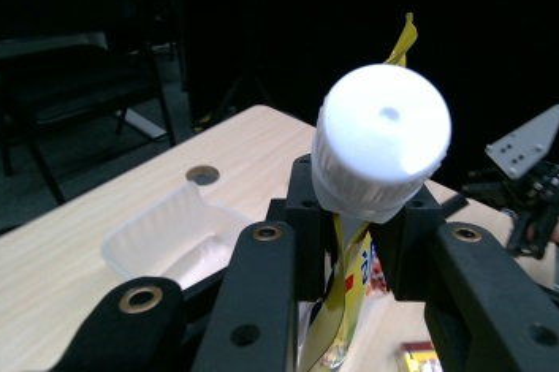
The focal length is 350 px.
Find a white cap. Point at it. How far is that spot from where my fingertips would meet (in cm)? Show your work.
Where the fingertips would meet: pixel (354, 188), depth ≈ 11.2 cm
White cap: pixel (382, 140), depth ≈ 6.5 cm
Ahead = object depth - fingertip depth = 6.5 - 11.2 = -4.7 cm
Right of the fingertips ≈ 0.1 cm
Down from the fingertips ≈ -1.0 cm
Distance = √(ahead² + right² + down²) = √((-4.7)² + 0.1² + (-1.0)²) = 4.8 cm
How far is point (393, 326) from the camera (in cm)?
38.7
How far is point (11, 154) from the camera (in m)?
1.343
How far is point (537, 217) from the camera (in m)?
0.355
